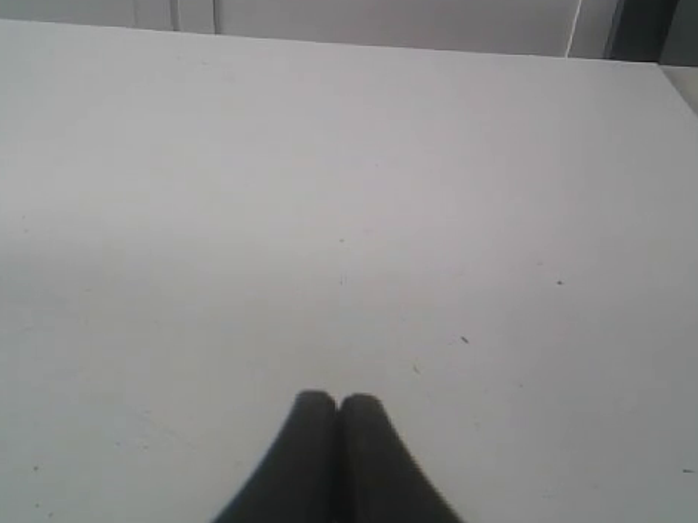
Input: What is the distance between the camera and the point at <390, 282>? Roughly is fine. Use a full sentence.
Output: The estimated depth of the point at <390, 282> from the camera is 41 cm.
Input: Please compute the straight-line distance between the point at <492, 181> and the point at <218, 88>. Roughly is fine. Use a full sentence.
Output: A straight line from the point at <492, 181> to the point at <218, 88> would be 25 cm long.
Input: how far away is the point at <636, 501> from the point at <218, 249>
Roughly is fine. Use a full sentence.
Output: Between the point at <218, 249> and the point at <636, 501>, the distance is 25 cm.
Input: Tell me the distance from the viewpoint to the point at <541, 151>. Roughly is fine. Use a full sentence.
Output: Measured from the camera, the point at <541, 151> is 53 cm away.
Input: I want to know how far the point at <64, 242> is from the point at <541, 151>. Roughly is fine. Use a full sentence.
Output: The vector from the point at <64, 242> to the point at <541, 151> has a length of 33 cm.
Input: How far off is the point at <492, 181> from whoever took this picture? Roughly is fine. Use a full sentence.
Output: The estimated depth of the point at <492, 181> from the camera is 50 cm.
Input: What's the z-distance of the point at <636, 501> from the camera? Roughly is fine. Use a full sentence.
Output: From where the picture was taken, the point at <636, 501> is about 30 cm away.
